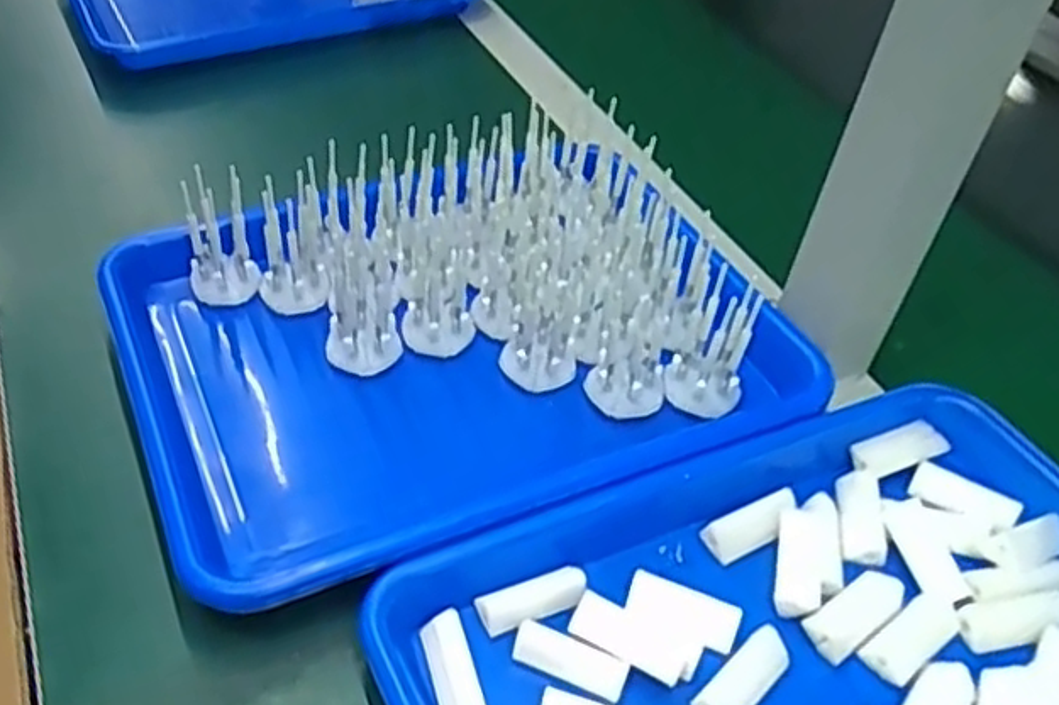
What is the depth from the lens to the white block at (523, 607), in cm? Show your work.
Opposite edges: (479, 619), (586, 581)
True size across the line of sight ≈ 4.8 cm
Apparent size = √((586 - 479)² + (619 - 581)²) = 114 px
Focal length ≈ 960 px
Depth = focal length × true size / apparent size = 960 × 4.8 / 114 = 40.4 cm
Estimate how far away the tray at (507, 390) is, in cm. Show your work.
Opposite edges: (173, 578), (817, 351)
True size across the line of sight ≈ 35.2 cm
Apparent size = √((817 - 173)² + (578 - 351)²) = 683 px
Depth = focal length × true size / apparent size = 960 × 35.2 / 683 = 49.5 cm
